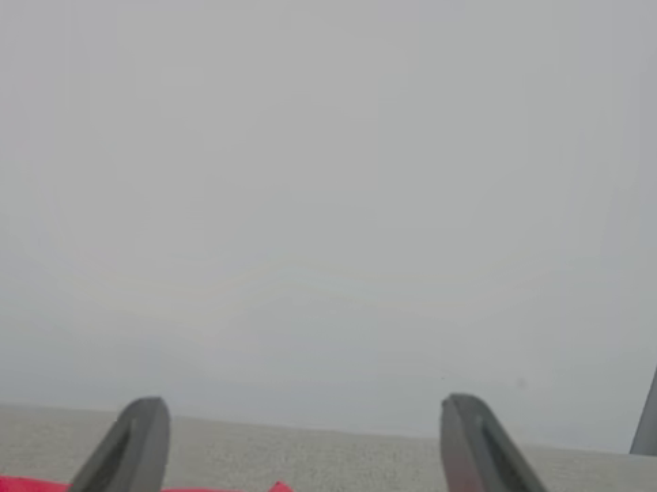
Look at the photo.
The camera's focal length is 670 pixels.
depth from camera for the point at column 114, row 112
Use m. approx. 0.514 m
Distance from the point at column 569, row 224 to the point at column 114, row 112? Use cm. approx. 35.7 cm
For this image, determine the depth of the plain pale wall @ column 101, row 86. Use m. approx. 0.508 m
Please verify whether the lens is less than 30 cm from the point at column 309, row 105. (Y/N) N
